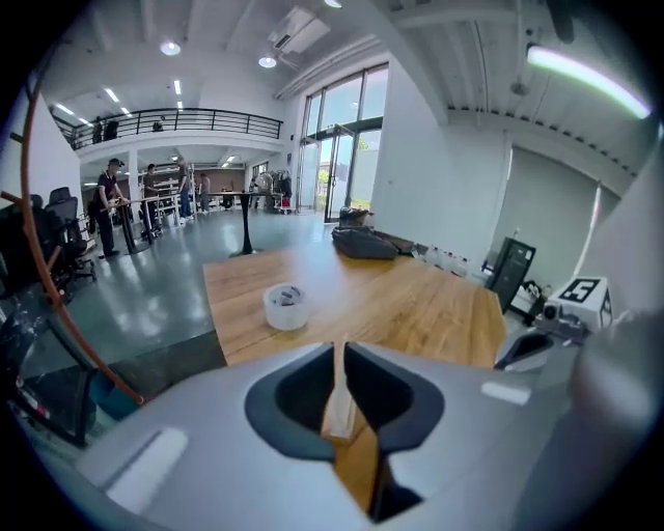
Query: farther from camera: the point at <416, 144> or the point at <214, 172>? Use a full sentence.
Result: Seen from the camera, of the point at <416, 144> and the point at <214, 172> the further one is the point at <214, 172>.
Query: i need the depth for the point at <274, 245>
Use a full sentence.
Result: Relative to the camera, the point at <274, 245> sits at a depth of 247 centimetres.
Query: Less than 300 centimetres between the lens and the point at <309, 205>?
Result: no
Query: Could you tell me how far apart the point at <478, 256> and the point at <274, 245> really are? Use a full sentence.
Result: The point at <478, 256> and the point at <274, 245> are 326 centimetres apart.
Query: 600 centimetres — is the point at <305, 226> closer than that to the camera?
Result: yes
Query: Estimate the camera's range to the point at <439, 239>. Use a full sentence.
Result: Seen from the camera, the point at <439, 239> lies at a depth of 233 centimetres.
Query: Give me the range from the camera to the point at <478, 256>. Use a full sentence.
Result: Relative to the camera, the point at <478, 256> sits at a depth of 191 centimetres.
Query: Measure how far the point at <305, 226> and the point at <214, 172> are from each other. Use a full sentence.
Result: Measured point to point, the point at <305, 226> and the point at <214, 172> are 387 centimetres apart.
